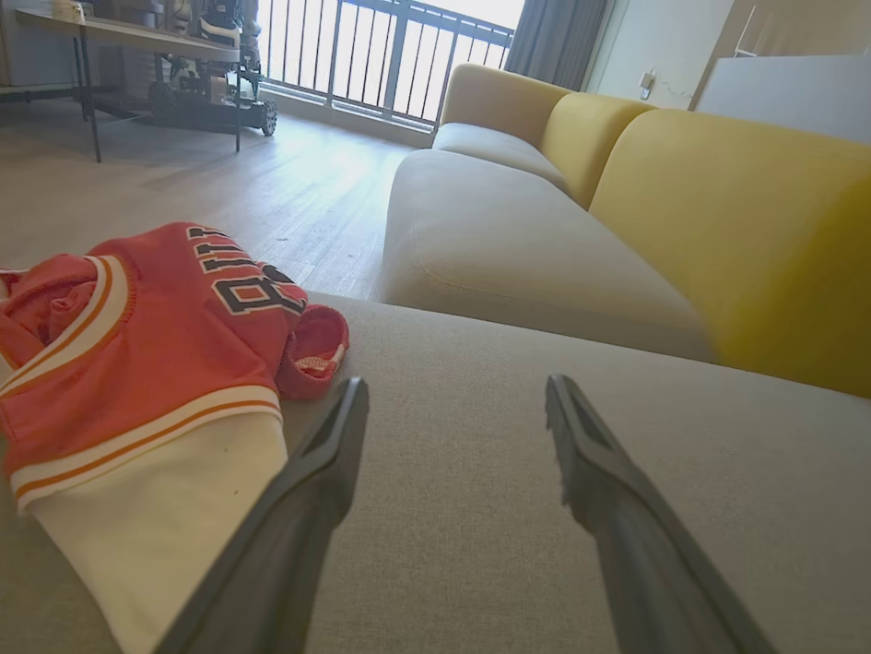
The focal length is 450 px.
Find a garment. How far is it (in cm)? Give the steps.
Position in the image: (132, 351)
Edges: (24, 512), (221, 234)
Apparent span = sqrt((221 - 24)^2 + (512 - 234)^2) = 341 px
True span ≈ 18.9 cm
Depth = focal length * true span / apparent span = 450 * 18.9 / 341 = 24.9 cm
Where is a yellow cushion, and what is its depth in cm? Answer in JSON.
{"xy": [828, 245], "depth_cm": 64.3}
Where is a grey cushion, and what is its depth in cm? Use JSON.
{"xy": [865, 527], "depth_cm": 33.2}
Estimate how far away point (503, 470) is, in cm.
30.2
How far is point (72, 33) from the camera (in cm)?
149.7
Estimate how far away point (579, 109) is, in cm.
192.6
